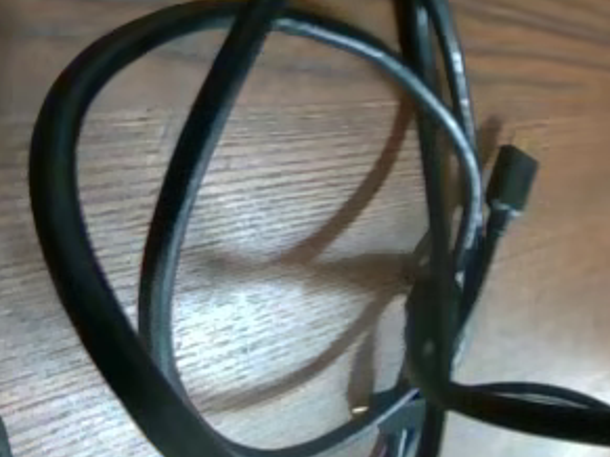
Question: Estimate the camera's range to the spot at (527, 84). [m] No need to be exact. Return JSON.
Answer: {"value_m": 0.23}

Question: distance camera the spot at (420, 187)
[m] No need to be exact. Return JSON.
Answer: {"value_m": 0.21}

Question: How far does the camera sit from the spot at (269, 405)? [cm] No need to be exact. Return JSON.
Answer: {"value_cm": 19}

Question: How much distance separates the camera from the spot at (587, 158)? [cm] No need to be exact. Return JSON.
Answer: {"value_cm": 29}

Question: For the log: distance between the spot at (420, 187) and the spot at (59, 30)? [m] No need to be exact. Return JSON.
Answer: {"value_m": 0.12}

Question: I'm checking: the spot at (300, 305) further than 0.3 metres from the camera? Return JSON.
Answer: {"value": false}

